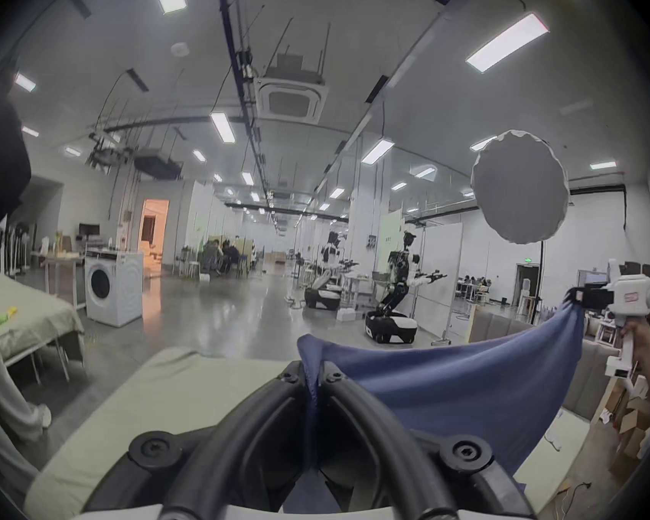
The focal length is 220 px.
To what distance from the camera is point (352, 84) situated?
4.206m

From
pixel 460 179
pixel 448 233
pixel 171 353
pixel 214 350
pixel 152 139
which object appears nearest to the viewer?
pixel 171 353

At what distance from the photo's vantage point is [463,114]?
424.8 cm

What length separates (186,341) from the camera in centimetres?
187.8

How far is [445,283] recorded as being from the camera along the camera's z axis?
118.07 inches

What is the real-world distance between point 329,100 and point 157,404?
6623mm

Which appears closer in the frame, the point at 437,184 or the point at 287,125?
the point at 287,125

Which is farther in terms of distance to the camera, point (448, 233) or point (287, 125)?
point (287, 125)

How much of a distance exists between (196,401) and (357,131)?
19.107ft

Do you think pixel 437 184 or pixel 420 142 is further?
pixel 437 184

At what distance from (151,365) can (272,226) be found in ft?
24.657

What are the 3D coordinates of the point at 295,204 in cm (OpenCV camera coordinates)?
(-117.8, -224.7, 860.9)

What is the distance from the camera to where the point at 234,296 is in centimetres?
436.2

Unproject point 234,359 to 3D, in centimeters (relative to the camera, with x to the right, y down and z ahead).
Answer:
(-46.5, 51.3, 98.1)

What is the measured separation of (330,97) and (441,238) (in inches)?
181.10

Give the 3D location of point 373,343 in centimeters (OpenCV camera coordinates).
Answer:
(65.5, 110.5, 272.4)

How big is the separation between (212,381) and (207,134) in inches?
308.49

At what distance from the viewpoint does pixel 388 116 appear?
5.267 m

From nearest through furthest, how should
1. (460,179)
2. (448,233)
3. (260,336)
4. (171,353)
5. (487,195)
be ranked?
(171,353) → (487,195) → (260,336) → (448,233) → (460,179)

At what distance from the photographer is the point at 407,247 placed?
9.871 ft

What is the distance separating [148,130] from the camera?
15.922 feet

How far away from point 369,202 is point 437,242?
3.688 meters

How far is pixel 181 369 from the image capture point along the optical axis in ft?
2.474
